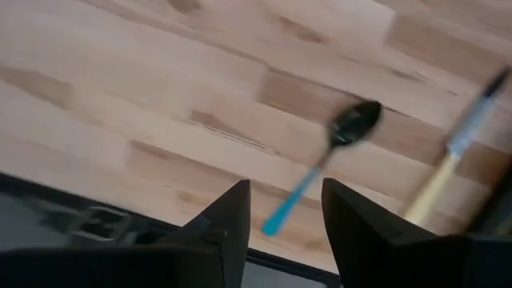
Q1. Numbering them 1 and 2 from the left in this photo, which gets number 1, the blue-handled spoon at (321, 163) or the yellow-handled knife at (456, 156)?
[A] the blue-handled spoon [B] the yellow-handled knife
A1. [A]

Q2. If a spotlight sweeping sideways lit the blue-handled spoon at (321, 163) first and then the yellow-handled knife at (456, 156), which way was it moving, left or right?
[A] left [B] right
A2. [B]

